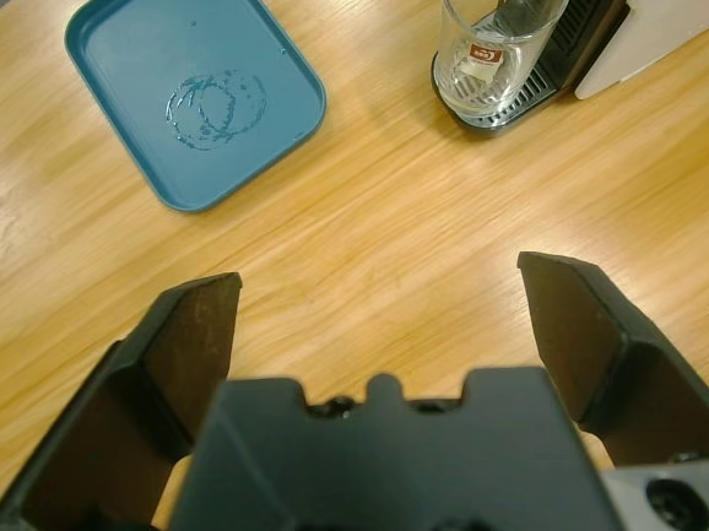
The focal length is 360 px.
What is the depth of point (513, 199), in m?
0.300
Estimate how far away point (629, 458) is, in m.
0.078
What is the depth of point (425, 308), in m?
0.300
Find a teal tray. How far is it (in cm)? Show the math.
Pixel: (128, 55)
Endpoints: (114, 128), (273, 17)
Apparent span = sqrt((273 - 114)**2 + (128 - 17)**2) = 194 px
Real span ~ 17.1 cm
Depth = focal length * real span / apparent span = 360 * 17.1 / 194 = 31.7 cm
